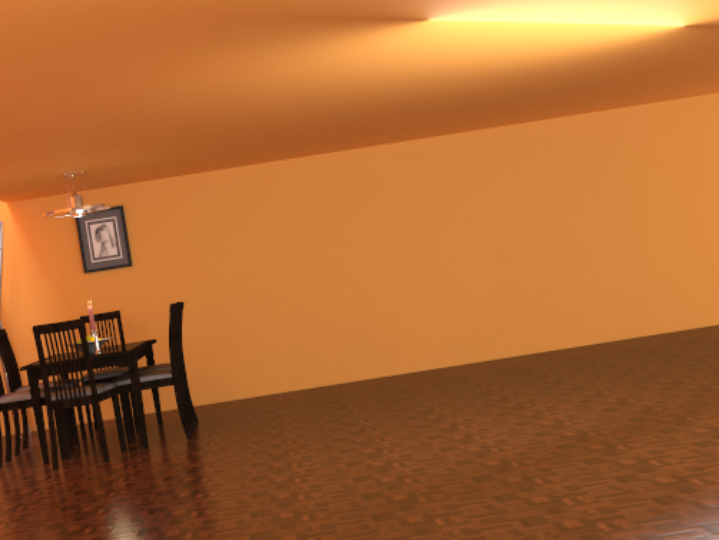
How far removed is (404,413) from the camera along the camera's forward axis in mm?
7111

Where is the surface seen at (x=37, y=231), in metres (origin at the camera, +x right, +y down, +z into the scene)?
(-2.39, -0.29, 9.32)

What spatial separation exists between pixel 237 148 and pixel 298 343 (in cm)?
192

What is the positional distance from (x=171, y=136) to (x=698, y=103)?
453 centimetres

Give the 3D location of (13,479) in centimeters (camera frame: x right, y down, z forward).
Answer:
(-187, 113, 671)

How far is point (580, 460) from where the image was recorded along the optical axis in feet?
15.9

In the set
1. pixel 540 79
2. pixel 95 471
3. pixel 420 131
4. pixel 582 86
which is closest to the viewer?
pixel 95 471

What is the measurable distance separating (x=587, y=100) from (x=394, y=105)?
6.73ft

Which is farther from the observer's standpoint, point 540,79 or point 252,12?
point 540,79

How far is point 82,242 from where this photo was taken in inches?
367

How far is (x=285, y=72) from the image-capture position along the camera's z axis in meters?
5.42

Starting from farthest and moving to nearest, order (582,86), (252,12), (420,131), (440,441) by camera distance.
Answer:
(420,131) > (582,86) > (440,441) > (252,12)

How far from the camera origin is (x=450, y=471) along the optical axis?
5.00 metres

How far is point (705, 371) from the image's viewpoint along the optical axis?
7.01 m

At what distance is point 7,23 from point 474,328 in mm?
6305

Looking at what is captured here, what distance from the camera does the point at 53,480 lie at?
21.1 feet

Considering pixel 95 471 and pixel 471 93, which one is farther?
pixel 471 93

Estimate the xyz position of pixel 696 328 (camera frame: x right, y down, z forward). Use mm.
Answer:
(2511, 444, 9686)

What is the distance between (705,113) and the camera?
9.74 metres

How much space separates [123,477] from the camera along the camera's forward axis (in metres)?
6.16

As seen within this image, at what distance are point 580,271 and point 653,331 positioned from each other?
712 millimetres

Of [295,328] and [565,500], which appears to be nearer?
[565,500]

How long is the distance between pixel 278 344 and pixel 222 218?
1.03 m
